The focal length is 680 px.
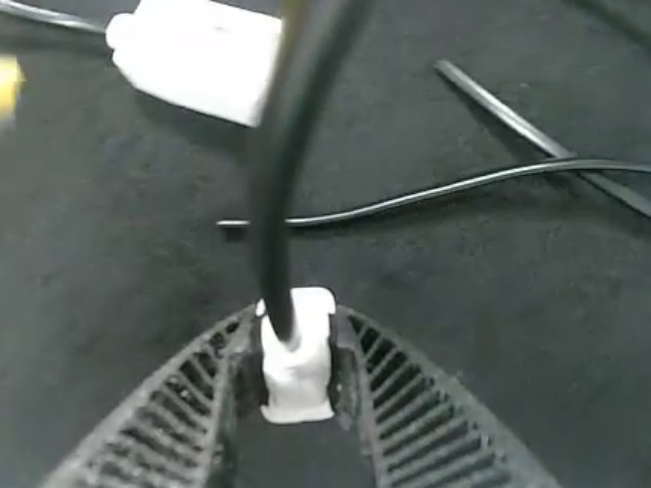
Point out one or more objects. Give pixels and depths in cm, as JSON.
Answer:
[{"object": "small white plug", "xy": [294, 371], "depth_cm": 12.1}]

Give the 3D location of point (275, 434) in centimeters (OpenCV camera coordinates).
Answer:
(-1.4, 5.4, 19.4)

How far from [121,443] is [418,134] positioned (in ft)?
0.485

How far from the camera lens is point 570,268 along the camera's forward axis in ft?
0.653

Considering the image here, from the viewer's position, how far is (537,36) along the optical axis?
0.724ft

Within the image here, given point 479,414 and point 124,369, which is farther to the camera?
point 124,369

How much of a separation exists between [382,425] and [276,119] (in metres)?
0.050

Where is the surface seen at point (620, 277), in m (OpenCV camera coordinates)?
(0.085, 0.010, 0.197)

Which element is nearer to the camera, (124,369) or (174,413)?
(174,413)

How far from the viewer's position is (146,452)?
0.300 feet

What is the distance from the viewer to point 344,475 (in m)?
0.189

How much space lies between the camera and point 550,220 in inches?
8.00

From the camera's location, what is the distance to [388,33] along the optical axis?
8.91 inches

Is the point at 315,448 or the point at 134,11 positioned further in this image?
the point at 134,11

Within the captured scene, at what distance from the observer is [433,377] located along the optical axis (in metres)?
0.106

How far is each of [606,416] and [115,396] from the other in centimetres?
13.9

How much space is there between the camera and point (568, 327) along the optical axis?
0.637ft

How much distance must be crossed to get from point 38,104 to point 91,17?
0.118 ft
